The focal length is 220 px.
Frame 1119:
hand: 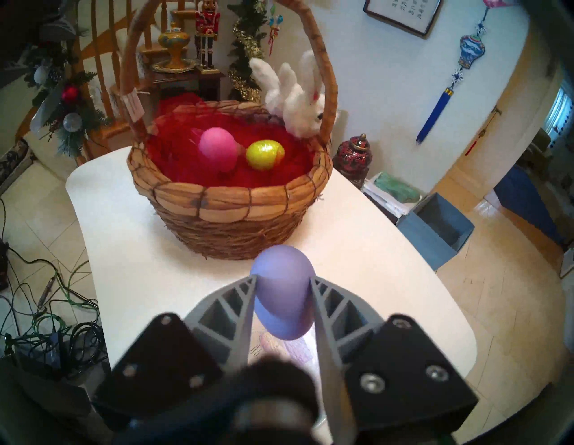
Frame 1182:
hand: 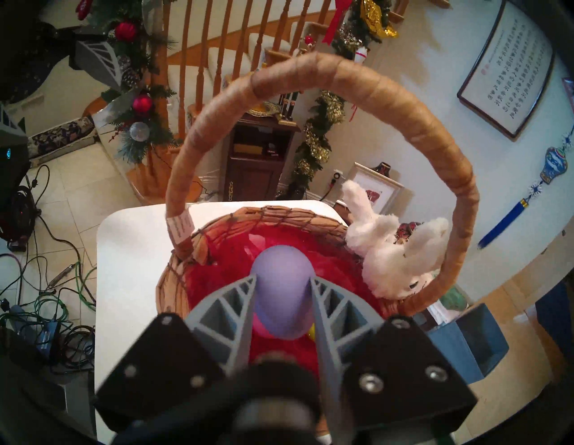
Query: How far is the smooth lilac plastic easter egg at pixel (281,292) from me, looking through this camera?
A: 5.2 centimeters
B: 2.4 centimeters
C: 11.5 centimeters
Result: C
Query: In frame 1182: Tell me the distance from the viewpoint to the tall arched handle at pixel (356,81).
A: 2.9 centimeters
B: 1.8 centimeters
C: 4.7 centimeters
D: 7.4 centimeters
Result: D
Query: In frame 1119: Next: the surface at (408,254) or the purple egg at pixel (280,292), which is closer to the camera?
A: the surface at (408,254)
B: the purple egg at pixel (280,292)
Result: B
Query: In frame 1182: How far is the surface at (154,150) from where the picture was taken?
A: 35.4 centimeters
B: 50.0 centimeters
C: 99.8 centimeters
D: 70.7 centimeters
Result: C
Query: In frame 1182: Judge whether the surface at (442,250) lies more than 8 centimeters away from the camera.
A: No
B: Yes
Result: B
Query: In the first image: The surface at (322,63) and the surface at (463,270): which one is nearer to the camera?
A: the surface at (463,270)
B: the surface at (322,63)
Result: B
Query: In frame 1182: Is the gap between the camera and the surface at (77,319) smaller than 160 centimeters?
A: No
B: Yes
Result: B
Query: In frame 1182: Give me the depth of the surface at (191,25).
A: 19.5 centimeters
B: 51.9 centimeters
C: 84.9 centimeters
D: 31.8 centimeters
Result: C
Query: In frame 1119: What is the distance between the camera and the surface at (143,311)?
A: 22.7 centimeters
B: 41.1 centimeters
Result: A
